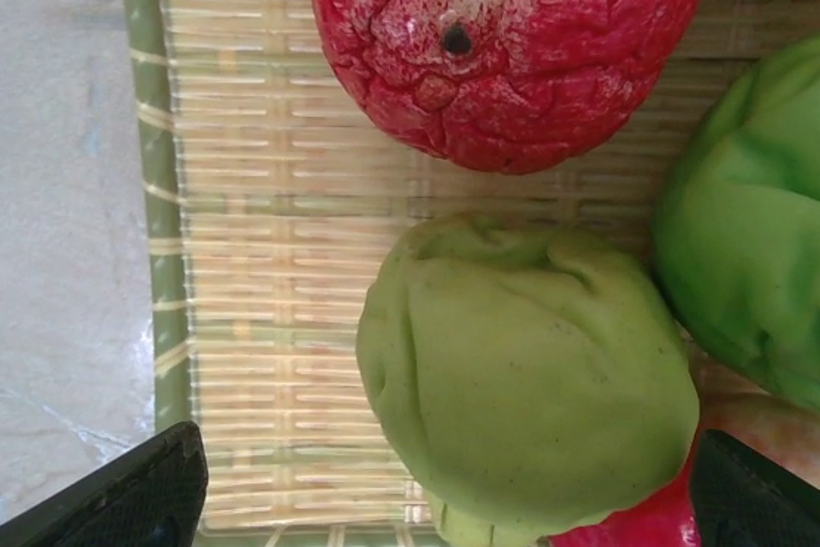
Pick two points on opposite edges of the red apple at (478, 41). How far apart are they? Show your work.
True span ~ 5.4 cm
Opposite edges: (322, 41), (677, 41)
Span in the image = 677 - 322 = 355 px
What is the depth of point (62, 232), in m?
0.163
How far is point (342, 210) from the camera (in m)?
0.148
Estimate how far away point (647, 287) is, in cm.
10.5
